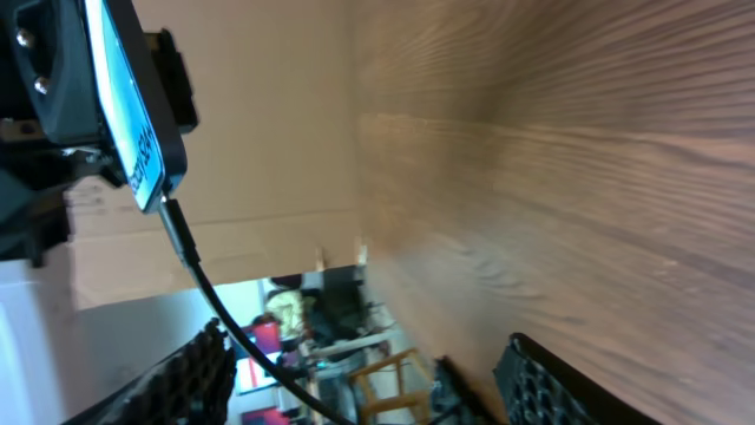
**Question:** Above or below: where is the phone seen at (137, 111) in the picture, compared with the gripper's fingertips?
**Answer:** Above.

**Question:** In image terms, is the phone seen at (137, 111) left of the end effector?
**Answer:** yes

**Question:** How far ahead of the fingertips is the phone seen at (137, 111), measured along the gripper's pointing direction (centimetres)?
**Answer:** Approximately 5.5 cm.

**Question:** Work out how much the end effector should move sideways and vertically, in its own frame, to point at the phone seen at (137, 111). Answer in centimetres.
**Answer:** Left: 7.8 cm / up: 4.9 cm.

